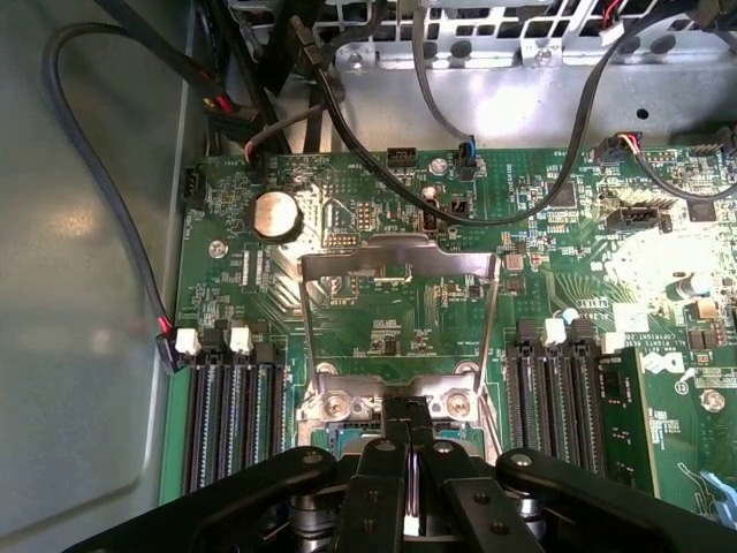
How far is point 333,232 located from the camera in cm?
19.2

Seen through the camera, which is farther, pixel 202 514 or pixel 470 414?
pixel 470 414

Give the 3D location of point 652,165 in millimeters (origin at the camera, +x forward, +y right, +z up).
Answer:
(194, 123, 50)

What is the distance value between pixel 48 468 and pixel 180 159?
127mm

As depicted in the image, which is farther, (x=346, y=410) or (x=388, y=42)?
(x=388, y=42)

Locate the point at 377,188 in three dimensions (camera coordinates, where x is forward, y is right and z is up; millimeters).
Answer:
(196, 4, 40)

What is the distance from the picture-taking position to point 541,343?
0.552ft

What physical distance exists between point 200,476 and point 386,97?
0.187 meters

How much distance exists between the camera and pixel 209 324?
0.608 ft

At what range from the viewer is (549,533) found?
0.096 metres

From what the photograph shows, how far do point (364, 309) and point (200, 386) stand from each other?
0.070 meters

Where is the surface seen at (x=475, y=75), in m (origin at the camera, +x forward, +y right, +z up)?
(0.225, 0.053, 0.103)

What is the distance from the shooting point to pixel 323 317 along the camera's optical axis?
0.605ft

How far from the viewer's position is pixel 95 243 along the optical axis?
13.9cm

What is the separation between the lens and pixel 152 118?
173 millimetres

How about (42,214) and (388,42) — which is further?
(388,42)

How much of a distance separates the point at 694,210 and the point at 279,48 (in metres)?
0.193

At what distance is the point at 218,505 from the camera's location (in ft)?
0.273

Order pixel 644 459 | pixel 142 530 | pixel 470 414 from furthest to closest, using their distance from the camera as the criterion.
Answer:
1. pixel 470 414
2. pixel 644 459
3. pixel 142 530

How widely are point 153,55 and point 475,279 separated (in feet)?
0.504

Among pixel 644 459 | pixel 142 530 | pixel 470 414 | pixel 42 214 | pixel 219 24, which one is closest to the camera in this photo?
pixel 142 530

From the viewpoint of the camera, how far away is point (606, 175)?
193 mm

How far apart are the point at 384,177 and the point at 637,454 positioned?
126mm
